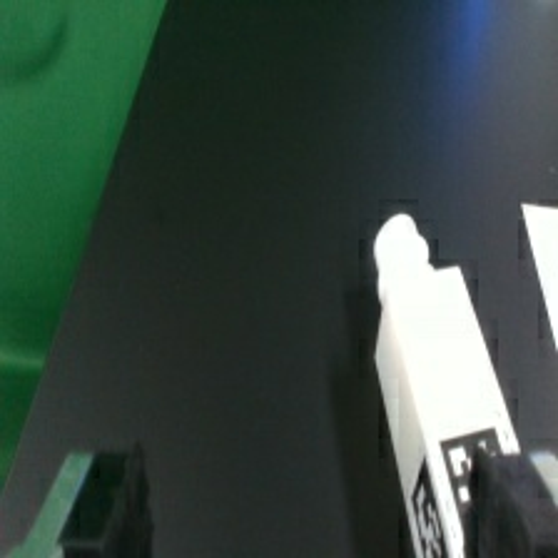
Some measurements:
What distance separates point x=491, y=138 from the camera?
24.3 centimetres.
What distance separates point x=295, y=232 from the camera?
21.6 centimetres.
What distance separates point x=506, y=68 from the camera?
27.2 centimetres.
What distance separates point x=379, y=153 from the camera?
24.0 centimetres.
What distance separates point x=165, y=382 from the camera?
18.0 centimetres.
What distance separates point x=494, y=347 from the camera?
18.3 centimetres.
